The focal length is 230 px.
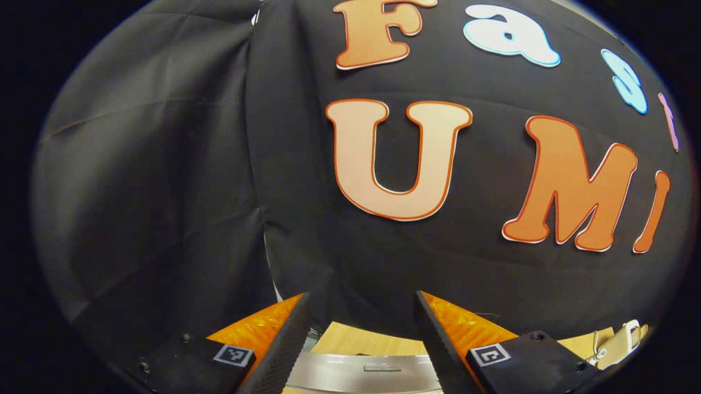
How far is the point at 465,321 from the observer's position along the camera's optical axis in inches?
3.52

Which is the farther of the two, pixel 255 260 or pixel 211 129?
pixel 255 260

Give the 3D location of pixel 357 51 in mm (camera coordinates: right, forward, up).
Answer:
(12, 443, 413)

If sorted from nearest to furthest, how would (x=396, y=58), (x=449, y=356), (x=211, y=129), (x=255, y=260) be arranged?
1. (x=449, y=356)
2. (x=396, y=58)
3. (x=211, y=129)
4. (x=255, y=260)

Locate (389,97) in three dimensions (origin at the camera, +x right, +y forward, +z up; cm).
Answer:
(8.3, 44.5, 25.3)

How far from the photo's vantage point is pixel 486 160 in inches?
14.74

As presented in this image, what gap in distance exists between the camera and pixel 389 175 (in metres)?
0.50

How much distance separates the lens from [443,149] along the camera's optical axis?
16.30 inches

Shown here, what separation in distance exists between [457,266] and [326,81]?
624 millimetres

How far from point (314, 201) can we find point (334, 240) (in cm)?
14.6

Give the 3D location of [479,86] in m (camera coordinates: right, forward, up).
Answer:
(0.253, 0.341, 0.256)

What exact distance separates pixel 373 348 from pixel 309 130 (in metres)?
0.71

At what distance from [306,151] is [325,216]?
222mm

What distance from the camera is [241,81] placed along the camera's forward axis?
56.0 cm

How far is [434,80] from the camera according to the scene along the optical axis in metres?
0.39

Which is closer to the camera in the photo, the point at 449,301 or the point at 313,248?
the point at 449,301

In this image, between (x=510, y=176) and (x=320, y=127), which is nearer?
(x=510, y=176)

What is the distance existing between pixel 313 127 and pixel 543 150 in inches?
22.01

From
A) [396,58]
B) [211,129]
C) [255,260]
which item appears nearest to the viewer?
[396,58]

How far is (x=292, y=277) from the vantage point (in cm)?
77.5

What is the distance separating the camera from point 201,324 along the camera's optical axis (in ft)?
1.50

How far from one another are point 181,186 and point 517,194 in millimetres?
754

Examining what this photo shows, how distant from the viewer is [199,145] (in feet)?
1.55
